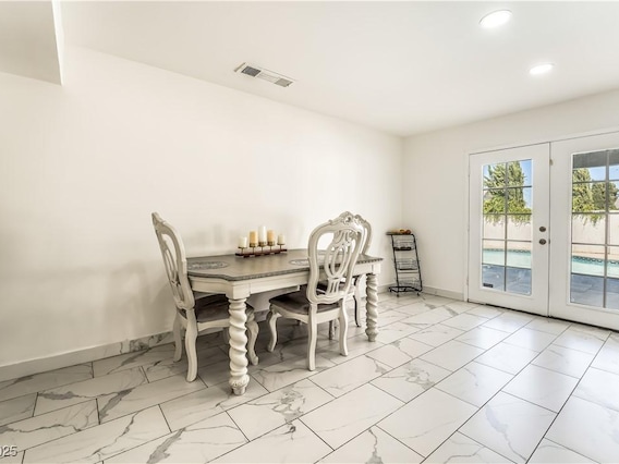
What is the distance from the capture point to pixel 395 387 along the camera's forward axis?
2.06 m

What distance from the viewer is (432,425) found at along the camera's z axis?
1.69m

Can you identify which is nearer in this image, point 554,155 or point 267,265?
point 267,265

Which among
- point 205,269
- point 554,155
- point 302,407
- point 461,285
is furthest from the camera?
point 461,285

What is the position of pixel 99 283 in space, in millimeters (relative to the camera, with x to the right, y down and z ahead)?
(-1716, 423, 2417)

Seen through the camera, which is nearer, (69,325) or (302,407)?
(302,407)

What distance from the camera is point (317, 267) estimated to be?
223 cm

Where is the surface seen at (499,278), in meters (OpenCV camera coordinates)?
(2.46, 0.60, 3.94)

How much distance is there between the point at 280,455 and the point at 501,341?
2408mm

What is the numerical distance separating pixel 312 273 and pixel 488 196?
3.06m

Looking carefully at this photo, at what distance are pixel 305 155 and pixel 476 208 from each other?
244cm

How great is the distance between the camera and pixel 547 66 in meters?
2.63

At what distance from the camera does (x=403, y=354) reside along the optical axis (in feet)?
8.41

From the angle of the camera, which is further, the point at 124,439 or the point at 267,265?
the point at 267,265

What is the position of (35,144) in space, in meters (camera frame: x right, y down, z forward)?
(-2.01, -0.64, 2.16)

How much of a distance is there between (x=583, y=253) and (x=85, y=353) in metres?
4.91

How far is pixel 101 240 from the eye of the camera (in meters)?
2.41

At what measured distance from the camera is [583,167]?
330 cm

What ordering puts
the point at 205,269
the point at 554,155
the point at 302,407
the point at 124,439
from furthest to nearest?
1. the point at 554,155
2. the point at 205,269
3. the point at 302,407
4. the point at 124,439

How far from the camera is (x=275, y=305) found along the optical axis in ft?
8.37

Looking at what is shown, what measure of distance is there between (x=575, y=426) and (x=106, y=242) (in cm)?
338

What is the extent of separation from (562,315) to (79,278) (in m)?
4.85

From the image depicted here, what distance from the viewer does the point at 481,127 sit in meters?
4.04
